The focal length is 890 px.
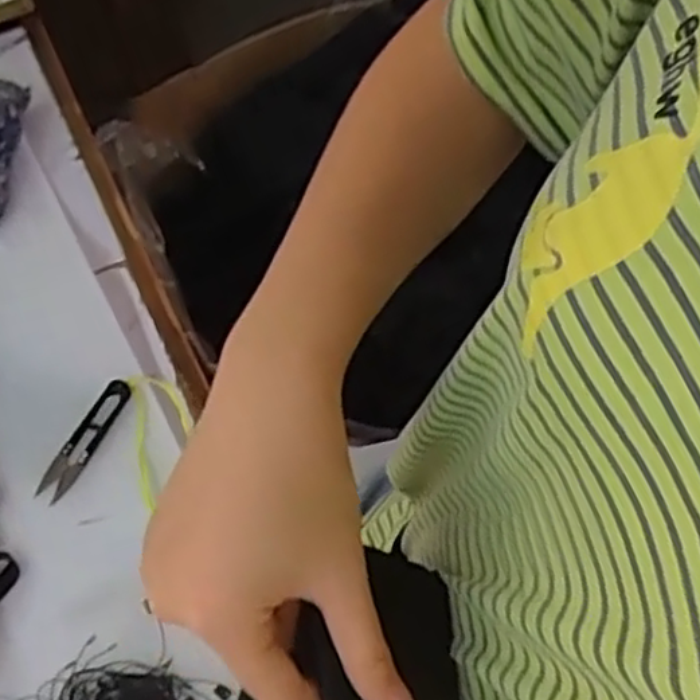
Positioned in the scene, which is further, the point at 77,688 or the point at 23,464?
the point at 23,464

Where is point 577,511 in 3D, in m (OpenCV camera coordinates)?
(0.065, 0.047, 0.260)

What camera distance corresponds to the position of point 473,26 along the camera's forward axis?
365 millimetres

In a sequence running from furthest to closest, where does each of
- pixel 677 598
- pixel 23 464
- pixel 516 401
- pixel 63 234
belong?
pixel 63 234, pixel 23 464, pixel 516 401, pixel 677 598

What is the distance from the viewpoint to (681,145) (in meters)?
0.233

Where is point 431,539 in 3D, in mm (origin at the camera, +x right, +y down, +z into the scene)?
(35, 81, 378)

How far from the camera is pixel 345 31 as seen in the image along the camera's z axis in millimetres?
1225

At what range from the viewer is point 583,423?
0.253 metres

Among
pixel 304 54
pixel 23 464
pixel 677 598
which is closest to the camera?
pixel 677 598

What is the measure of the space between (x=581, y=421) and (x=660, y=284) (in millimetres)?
44

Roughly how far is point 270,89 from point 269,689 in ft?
3.339

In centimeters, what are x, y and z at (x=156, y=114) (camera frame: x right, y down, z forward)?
(-23.8, -28.6, 110.3)

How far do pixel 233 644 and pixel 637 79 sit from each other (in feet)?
0.671

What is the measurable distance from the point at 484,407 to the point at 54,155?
1.979ft

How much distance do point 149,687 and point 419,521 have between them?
0.257 meters

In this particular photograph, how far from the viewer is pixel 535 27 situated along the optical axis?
1.150 feet

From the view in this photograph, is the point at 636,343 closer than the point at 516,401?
Yes

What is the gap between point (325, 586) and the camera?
0.945ft

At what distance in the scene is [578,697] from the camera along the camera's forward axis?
254 millimetres

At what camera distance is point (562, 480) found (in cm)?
26.6

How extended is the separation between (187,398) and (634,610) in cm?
49.2

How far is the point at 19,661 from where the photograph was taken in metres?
0.545

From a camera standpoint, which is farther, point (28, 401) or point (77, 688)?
point (28, 401)
